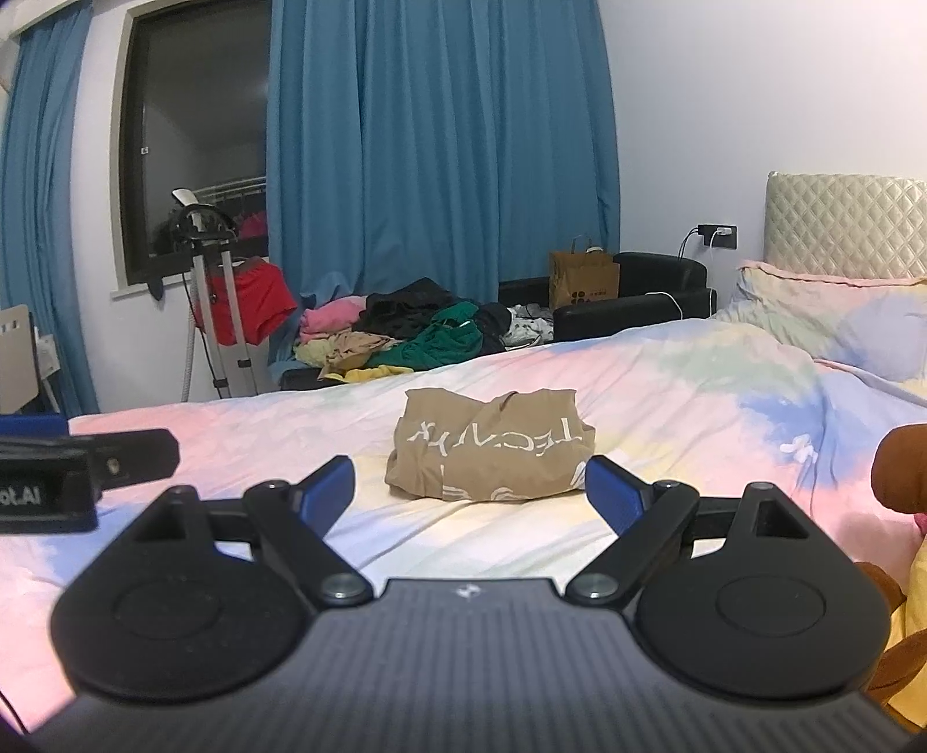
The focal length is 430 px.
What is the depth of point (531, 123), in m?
1.847
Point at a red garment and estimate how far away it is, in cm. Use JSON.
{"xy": [265, 302], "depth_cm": 140.2}
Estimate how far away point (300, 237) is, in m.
1.630
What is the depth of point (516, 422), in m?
0.541
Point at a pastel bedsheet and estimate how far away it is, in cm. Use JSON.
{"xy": [716, 406], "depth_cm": 61.5}
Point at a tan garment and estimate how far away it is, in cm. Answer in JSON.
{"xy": [516, 445], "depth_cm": 50.1}
